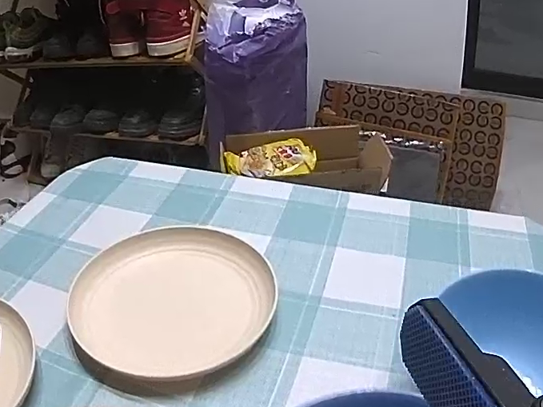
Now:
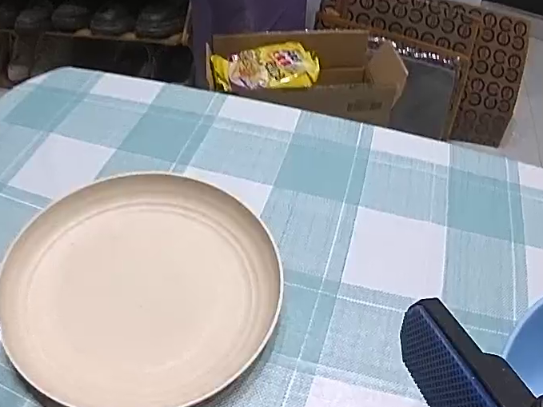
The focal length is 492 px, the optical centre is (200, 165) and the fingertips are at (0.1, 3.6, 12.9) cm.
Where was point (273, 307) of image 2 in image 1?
[269, 311]
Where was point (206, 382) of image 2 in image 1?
[220, 358]
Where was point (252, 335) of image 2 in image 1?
[255, 329]
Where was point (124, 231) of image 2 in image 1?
[159, 268]
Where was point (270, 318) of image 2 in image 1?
[267, 318]
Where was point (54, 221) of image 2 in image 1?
[108, 261]
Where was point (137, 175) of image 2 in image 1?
[170, 228]
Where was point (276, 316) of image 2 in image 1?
[270, 316]
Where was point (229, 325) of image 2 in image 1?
[238, 323]
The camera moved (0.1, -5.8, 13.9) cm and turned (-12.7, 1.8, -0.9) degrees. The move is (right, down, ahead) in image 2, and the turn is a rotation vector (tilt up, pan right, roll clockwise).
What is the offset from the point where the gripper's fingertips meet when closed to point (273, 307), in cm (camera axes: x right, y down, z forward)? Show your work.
Match in image 1: (269, 311)
Lens distortion: small
Corrected for the turn = (269, 311) rotated by (12.7, -1.8, 0.9) degrees = (249, 198)
Disparity in y = 198 - 307 = -109 px
Pixels from centre = 198 - 165 = 33 px
Depth = (focal length * move down - pixels from centre * move ahead) / disparity = (492 * (-5.8) - 33 * 13.9) / (-109) = (-2853.6 - 458.7) / (-109) = -3312.3 / (-109) = 30.4 cm
Right of the camera ~ 4.7 cm
Down from the camera ~ 9.1 cm
Offset = (right, down, depth) - fingertips = (4.7, 9.1, 30.4) - (0.1, 3.6, 12.9) = (4.6, 5.5, 17.5) cm
Between the fingers? no
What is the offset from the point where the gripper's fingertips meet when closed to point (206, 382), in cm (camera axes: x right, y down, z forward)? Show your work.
Match in image 1: (220, 358)
Lens distortion: noticeable, but triangulation still works here
Corrected for the turn = (220, 358) rotated by (12.7, -1.8, 0.9) degrees = (202, 241)
Disparity in y = 241 - 382 = -141 px
Pixels from centre = 241 - 165 = 76 px
Depth = (focal length * move down - pixels from centre * move ahead) / disparity = (492 * (-5.8) - 76 * 13.9) / (-141) = (-2853.6 - 1056.4) / (-141) = -3910 / (-141) = 27.7 cm
Right of the camera ~ 0.4 cm
Down from the camera ~ 13.1 cm
Offset = (right, down, depth) - fingertips = (0.4, 13.1, 27.7) - (0.1, 3.6, 12.9) = (0.3, 9.5, 14.8) cm
Between the fingers? no
